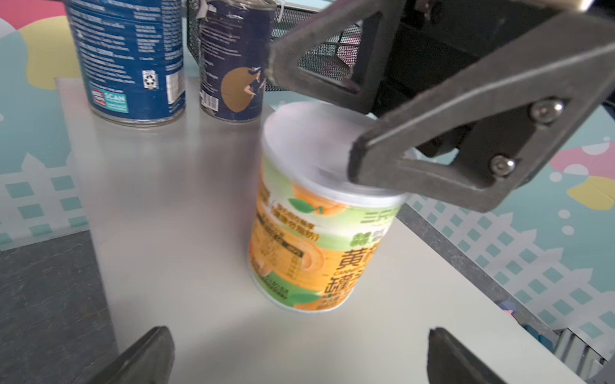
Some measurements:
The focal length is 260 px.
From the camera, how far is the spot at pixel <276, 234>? About 0.118m from the camera.
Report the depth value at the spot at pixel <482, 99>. Somewhere near 0.077m.
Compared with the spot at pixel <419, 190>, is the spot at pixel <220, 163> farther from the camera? Yes
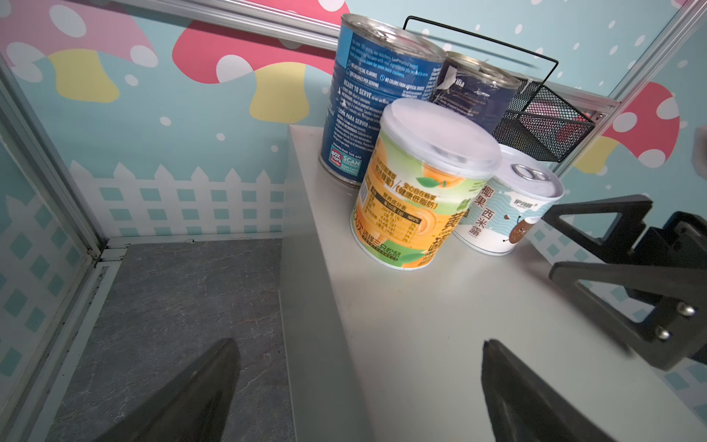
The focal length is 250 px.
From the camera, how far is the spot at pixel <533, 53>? About 0.490m from the camera.
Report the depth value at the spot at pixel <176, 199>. Somewhere near 0.513m.
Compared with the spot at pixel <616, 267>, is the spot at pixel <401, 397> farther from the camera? No
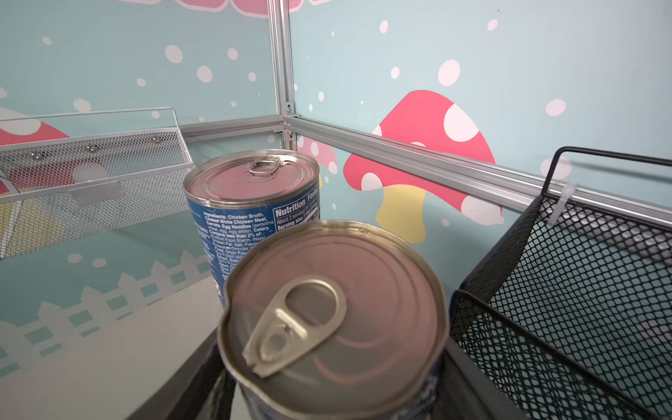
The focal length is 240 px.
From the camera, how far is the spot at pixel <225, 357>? About 0.061m from the camera.
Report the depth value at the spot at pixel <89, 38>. Somewhere near 0.377m.
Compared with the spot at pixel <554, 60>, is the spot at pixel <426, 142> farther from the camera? Yes
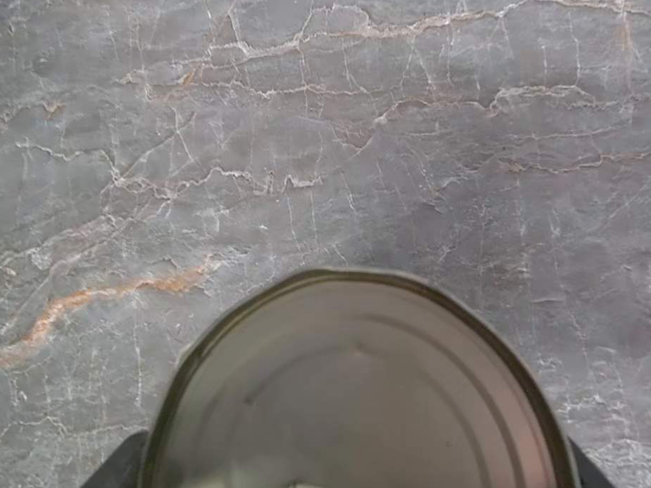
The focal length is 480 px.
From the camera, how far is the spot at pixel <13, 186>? About 0.232m from the camera.
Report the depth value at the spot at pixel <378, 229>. Somewhere near 0.197m.
